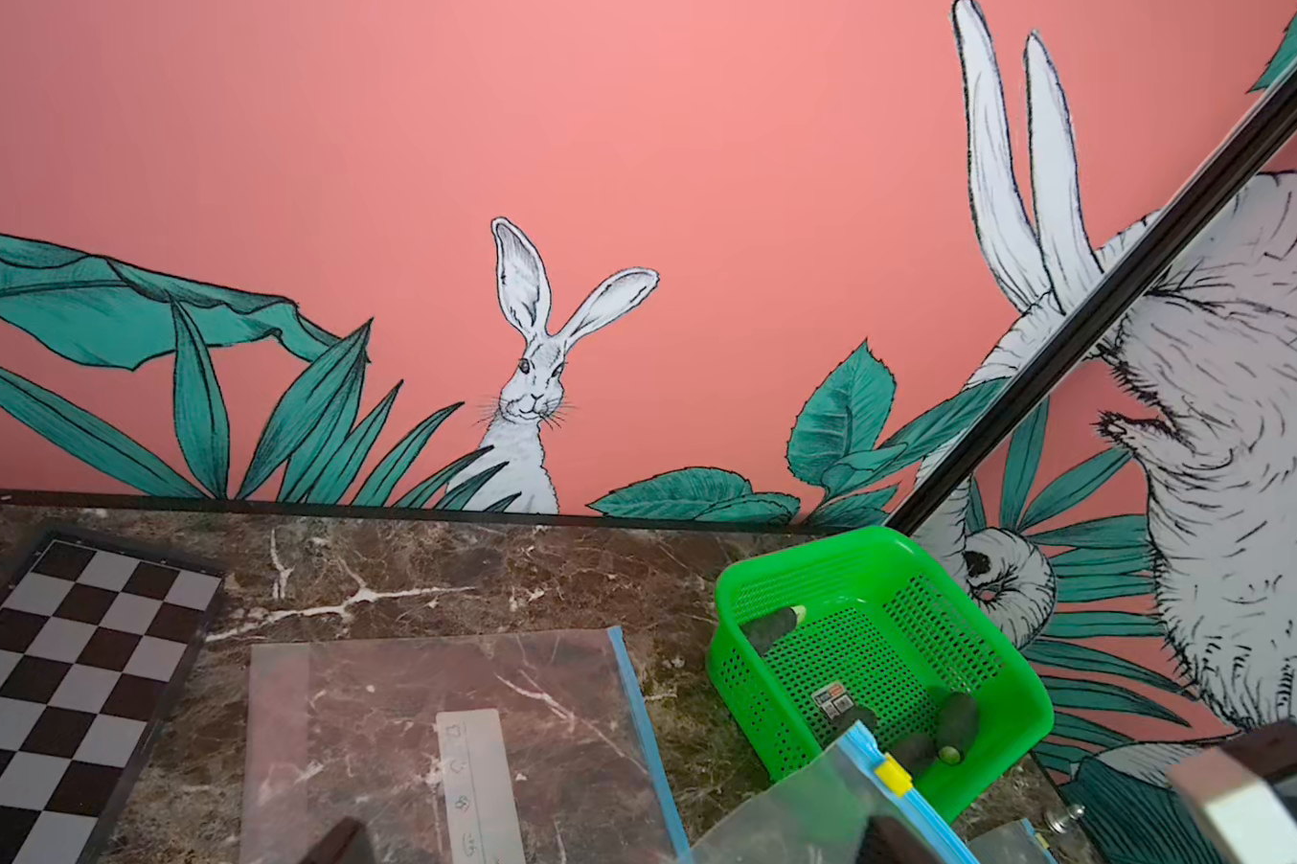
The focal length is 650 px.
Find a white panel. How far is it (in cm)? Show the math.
Pixel: (482, 811)
Edge pixels: (446, 817), (515, 806)
Apparent size = sqrt((515 - 446)^2 + (817 - 806)^2) = 70 px
True size ≈ 5.0 cm
Distance from the camera = focal length * true size / apparent size = 650 * 5.0 / 70 = 46.4 cm
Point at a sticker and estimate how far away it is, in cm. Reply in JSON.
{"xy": [834, 702], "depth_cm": 70.2}
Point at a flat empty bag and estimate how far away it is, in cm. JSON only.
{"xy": [365, 724], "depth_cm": 49.3}
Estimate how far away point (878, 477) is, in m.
0.96
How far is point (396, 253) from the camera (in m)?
0.52
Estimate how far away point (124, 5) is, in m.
0.37
